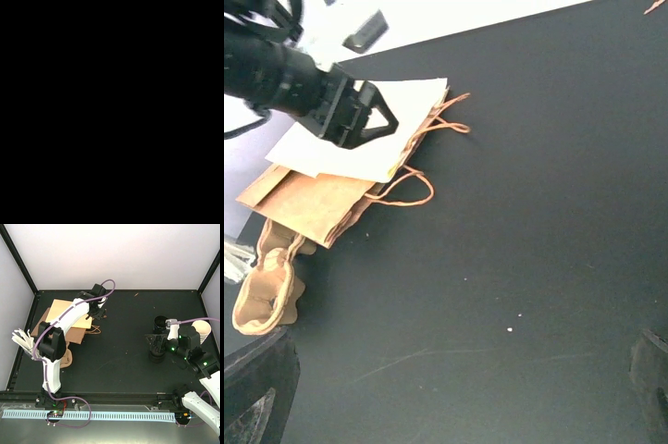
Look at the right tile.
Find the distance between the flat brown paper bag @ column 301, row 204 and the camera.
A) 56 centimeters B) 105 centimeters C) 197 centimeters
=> A
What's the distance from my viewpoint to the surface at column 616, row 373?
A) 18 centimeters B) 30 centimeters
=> B
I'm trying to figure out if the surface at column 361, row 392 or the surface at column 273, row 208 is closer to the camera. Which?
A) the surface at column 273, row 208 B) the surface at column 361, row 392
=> B
